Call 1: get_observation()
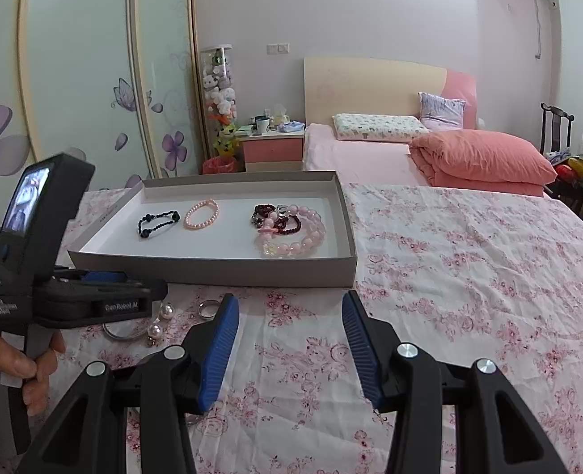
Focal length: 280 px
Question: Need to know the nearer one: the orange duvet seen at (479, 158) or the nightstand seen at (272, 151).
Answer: The orange duvet

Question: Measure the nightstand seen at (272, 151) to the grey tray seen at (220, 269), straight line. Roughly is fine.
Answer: About 1774 mm

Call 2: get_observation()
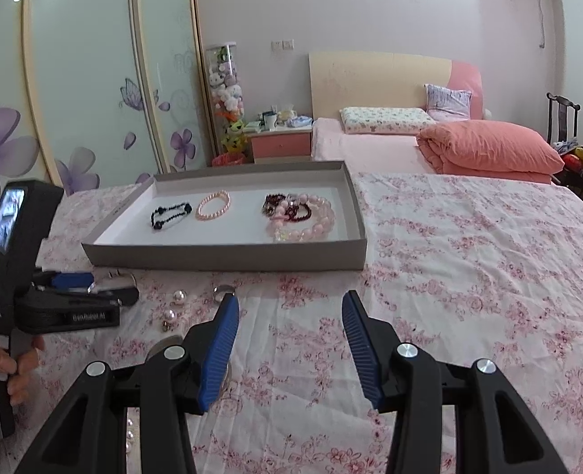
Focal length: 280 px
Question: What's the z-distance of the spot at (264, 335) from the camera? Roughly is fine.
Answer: About 197 mm

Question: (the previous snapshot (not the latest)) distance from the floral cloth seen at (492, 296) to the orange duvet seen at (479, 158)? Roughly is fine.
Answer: About 1002 mm

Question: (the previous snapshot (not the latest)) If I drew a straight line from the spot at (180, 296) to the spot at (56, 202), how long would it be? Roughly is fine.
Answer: About 151 mm

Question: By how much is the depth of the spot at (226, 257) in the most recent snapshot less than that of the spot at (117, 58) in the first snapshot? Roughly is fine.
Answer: 738 mm

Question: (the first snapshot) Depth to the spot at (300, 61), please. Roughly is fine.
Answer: About 1814 mm

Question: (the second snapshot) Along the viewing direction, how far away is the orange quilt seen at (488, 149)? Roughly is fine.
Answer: About 891 mm

